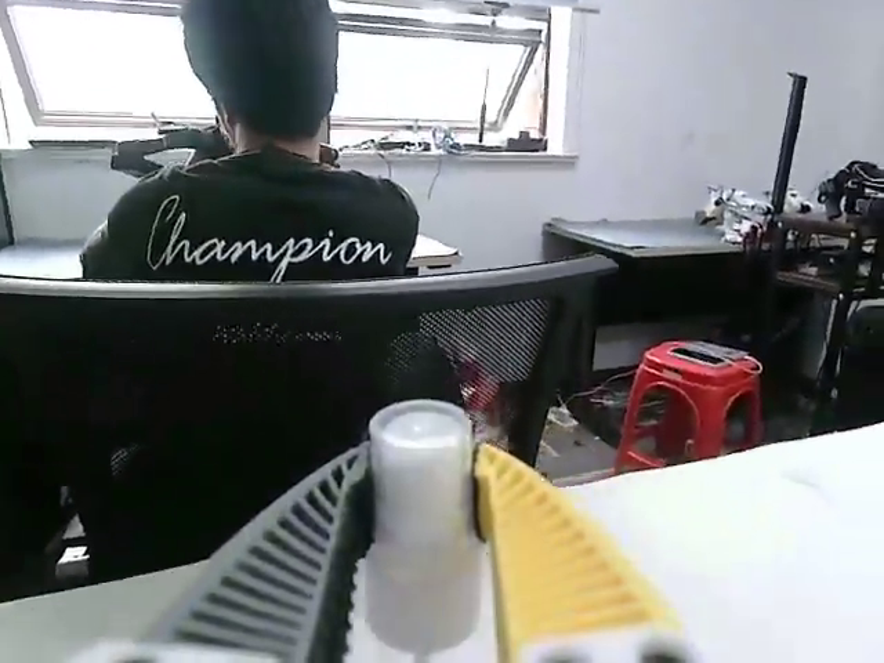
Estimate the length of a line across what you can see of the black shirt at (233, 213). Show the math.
Physical size ≈ 37.4 cm
Edge pixels: (111, 212), (418, 217)
Size in pixels = sqrt((418 - 111)^2 + (217 - 212)^2) = 307 px
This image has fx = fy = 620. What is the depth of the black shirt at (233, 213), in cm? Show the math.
Depth = focal length * physical size / size in pixels = 620 * 37.4 / 307 = 75.5 cm
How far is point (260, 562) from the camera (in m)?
0.09
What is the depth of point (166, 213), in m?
0.74
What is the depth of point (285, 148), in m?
0.77
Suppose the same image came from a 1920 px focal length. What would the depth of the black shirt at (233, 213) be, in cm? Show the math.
Depth = focal length * physical size / size in pixels = 1920 * 37.4 / 307 = 233.9 cm
